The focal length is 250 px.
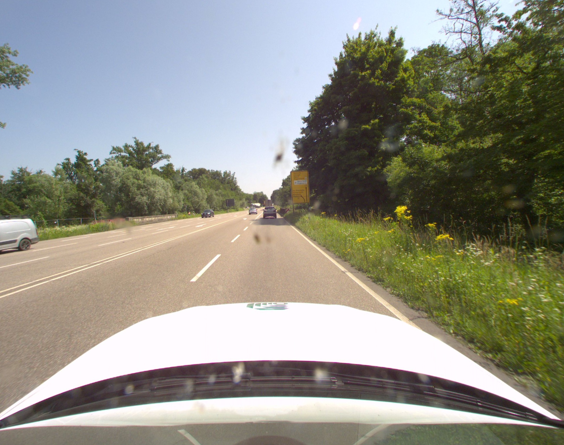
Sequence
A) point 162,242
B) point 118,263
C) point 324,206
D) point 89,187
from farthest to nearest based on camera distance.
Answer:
point 324,206, point 89,187, point 162,242, point 118,263

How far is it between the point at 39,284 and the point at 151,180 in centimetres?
5589

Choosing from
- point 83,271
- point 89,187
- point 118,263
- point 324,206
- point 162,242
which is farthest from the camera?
point 324,206

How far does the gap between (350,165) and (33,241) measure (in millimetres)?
22855

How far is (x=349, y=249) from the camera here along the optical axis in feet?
27.2

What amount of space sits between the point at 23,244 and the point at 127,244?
659 centimetres

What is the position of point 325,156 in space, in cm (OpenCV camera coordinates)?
(422, -646, 2518)

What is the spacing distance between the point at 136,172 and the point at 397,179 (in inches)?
2208

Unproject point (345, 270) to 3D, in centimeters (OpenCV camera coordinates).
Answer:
(150, 112, 636)

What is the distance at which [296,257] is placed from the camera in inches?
309

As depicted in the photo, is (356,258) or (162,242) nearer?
(356,258)

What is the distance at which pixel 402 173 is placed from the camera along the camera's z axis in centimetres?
1738

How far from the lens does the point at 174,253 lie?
28.2ft

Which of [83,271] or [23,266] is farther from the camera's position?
[23,266]

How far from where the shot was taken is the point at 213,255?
8178 mm

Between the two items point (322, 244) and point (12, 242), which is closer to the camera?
point (322, 244)

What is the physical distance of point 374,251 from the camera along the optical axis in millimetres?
6649

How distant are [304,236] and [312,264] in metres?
6.26

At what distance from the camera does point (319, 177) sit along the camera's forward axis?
2738 cm

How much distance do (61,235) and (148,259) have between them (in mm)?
22814

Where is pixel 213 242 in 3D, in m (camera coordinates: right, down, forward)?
(-3.09, 0.88, 11.18)

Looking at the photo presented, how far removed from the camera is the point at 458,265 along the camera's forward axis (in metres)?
4.82

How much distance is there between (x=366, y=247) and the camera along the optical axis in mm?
7340
